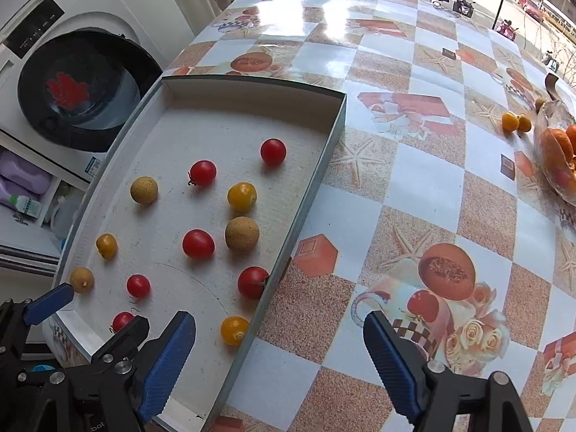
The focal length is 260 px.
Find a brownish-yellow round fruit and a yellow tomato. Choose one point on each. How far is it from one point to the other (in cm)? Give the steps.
Brownish-yellow round fruit: at (81, 280), depth ~ 19.9 cm
Yellow tomato: at (242, 195), depth ~ 18.1 cm
Difference across the image ~ 18.6 cm
Depth difference = 19.9 - 18.1 = 1.8 cm
Distance = sqrt(difference across the image**2 + depth difference**2) = sqrt(18.6**2 + 1.8**2) = 18.7 cm
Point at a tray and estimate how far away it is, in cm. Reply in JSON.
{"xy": [189, 119], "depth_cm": 23.5}
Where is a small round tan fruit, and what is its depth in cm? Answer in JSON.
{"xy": [145, 188], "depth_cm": 19.8}
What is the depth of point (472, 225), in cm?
16.3
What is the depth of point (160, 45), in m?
0.76
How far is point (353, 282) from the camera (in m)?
0.17
